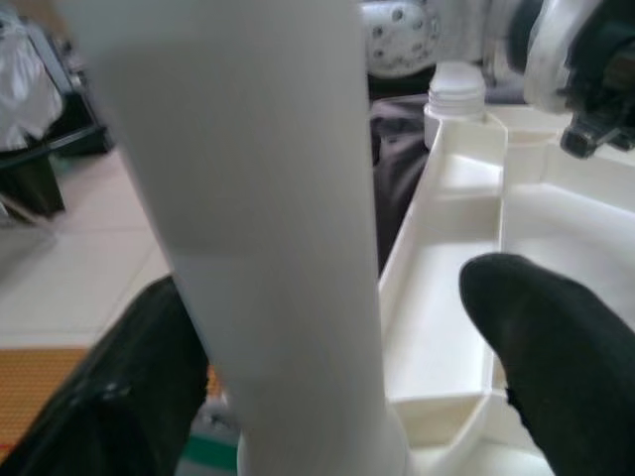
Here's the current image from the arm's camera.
Question: Can you tell how far pixel (158, 318) is from the camera, in mm?
Answer: 68 mm.

Question: Is the separation between pixel (364, 337) and the camera under 40 mm? True or false?
Answer: False.

Question: Could you estimate how much farther pixel (352, 430) is from the camera than pixel (138, 339), in mm?
Answer: 21 mm.

